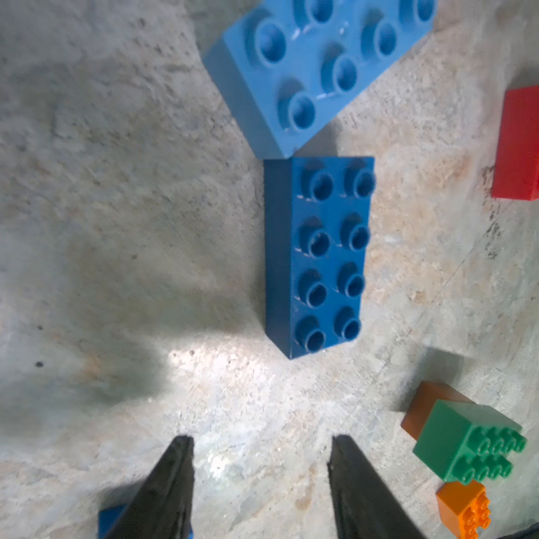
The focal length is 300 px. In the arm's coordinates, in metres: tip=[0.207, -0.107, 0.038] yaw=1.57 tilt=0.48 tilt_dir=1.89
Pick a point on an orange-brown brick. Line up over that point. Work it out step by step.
Orange-brown brick: pixel (433, 391)
Spot straight below the gripper: (227, 385)
Offset right in the picture ~ 0.124 m
Offset up in the picture ~ -0.041 m
Picture right, in the arm's axes = (cos(yaw), sin(yaw)) = (cos(1.57), sin(1.57)) = (0.001, 1.000)
Picture up, in the arm's axes = (-sin(yaw), cos(yaw)) = (-1.000, 0.001)
Move = offset right * picture right + offset up * picture up = 0.124 * (0.001, 1.000) + (-0.041) * (-1.000, 0.001) = (0.041, 0.124) m
New position = tip + move = (0.207, -0.107) + (0.041, 0.124) = (0.248, 0.017) m
Distance to move = sqrt(0.041**2 + 0.124**2) = 0.131 m
Lined up before the move (within 0.02 m)? 0.131 >= 0.02, so no
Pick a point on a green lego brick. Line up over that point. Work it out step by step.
Green lego brick: pixel (469, 436)
Spot straight below the gripper: (227, 385)
Offset right in the picture ~ 0.111 m
Offset up in the picture ~ -0.040 m
Picture right, in the arm's axes = (cos(yaw), sin(yaw)) = (cos(1.57), sin(1.57)) = (0.001, 1.000)
Picture up, in the arm's axes = (-sin(yaw), cos(yaw)) = (-1.000, 0.001)
Move = offset right * picture right + offset up * picture up = 0.111 * (0.001, 1.000) + (-0.040) * (-1.000, 0.001) = (0.040, 0.111) m
New position = tip + move = (0.207, -0.107) + (0.040, 0.111) = (0.247, 0.004) m
Distance to move = sqrt(0.040**2 + 0.111**2) = 0.118 m
Lined up before the move (within 0.02 m)? 0.118 >= 0.02, so no
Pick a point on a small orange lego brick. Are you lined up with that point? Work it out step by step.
Small orange lego brick: pixel (462, 500)
Spot straight below the gripper: (227, 385)
Offset right in the picture ~ 0.182 m
Offset up in the picture ~ -0.152 m
Picture right, in the arm's axes = (cos(yaw), sin(yaw)) = (cos(1.57), sin(1.57)) = (0.001, 1.000)
Picture up, in the arm's axes = (-sin(yaw), cos(yaw)) = (-1.000, 0.001)
Move = offset right * picture right + offset up * picture up = 0.182 * (0.001, 1.000) + (-0.152) * (-1.000, 0.001) = (0.152, 0.182) m
New position = tip + move = (0.207, -0.107) + (0.152, 0.182) = (0.359, 0.075) m
Distance to move = sqrt(0.152**2 + 0.182**2) = 0.237 m
Lined up (within 0.02 m)? 0.237 >= 0.02, so no
